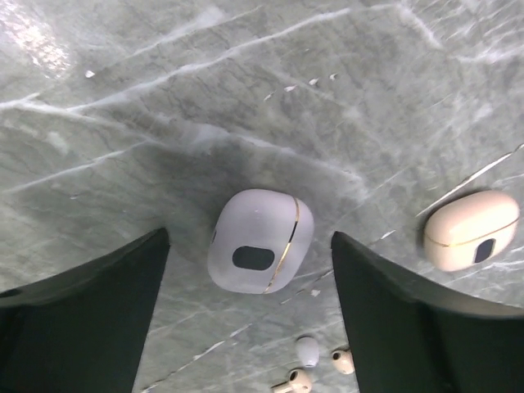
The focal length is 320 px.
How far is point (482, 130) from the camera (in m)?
0.168
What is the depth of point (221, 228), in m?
0.138
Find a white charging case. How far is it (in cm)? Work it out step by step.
Location: (260, 252)
Opposite edges: (215, 229), (304, 256)
Size in the image = sqrt((304 - 215)**2 + (256 - 229)**2) = 93 px
Actual size ~ 4.4 cm
Distance = focal length * actual size / size in the image = 320 * 4.4 / 93 = 15.1 cm
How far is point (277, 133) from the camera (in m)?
0.141
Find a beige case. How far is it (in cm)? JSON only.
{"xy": [472, 230], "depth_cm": 17.2}
